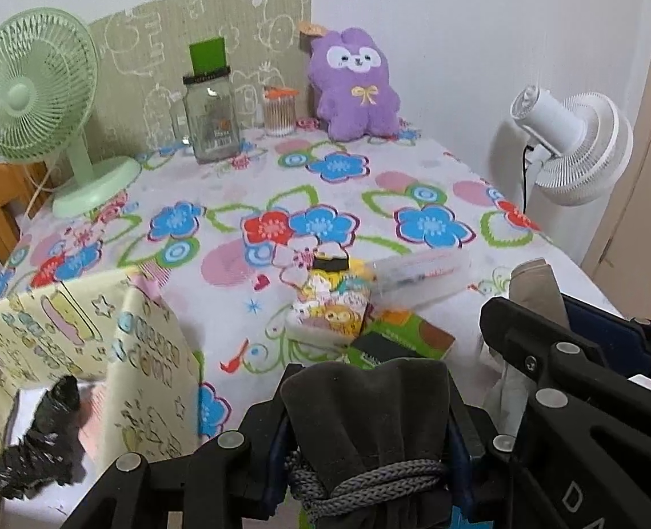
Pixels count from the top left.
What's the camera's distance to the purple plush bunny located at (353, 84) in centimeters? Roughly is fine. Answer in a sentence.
Measured from the camera, the purple plush bunny located at (353, 84) is 50 cm away.
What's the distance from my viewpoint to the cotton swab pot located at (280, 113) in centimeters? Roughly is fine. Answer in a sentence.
The distance from the camera to the cotton swab pot located at (280, 113) comes out to 54 cm.
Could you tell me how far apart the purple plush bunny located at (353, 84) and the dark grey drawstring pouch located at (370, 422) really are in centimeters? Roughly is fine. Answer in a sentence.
Going straight from the purple plush bunny located at (353, 84) to the dark grey drawstring pouch located at (370, 422) covers 53 cm.
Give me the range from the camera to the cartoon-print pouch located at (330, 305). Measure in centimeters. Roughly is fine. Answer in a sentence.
In this image, the depth of the cartoon-print pouch located at (330, 305) is roughly 24 cm.
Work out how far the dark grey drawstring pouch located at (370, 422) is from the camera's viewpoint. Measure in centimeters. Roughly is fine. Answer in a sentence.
The camera is separated from the dark grey drawstring pouch located at (370, 422) by 8 cm.
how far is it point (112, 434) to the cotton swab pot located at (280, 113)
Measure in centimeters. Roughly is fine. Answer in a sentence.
The Euclidean distance from point (112, 434) to the cotton swab pot located at (280, 113) measures 54 cm.
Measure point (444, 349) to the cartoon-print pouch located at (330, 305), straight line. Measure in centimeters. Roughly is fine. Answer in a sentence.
The estimated distance from the cartoon-print pouch located at (330, 305) to point (444, 349) is 8 cm.
